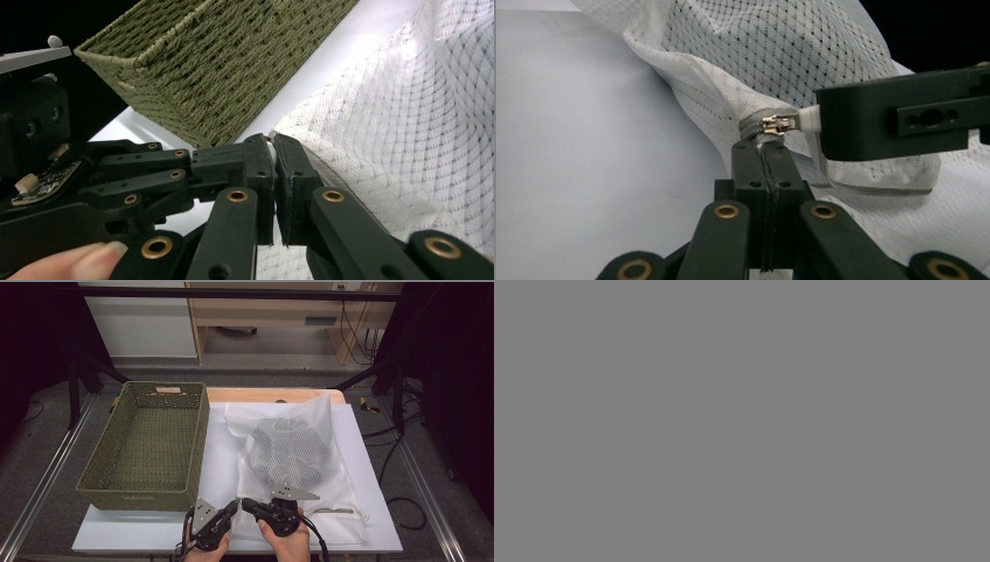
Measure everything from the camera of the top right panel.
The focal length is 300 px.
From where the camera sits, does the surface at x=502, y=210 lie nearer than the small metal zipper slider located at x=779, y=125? No
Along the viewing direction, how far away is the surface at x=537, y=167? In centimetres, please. 16.0 centimetres
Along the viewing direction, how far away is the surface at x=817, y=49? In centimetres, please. 18.0 centimetres
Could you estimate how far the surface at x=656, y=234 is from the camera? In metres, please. 0.149 metres
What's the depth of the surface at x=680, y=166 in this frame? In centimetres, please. 18.9 centimetres
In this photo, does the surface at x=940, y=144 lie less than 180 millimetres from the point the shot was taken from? Yes
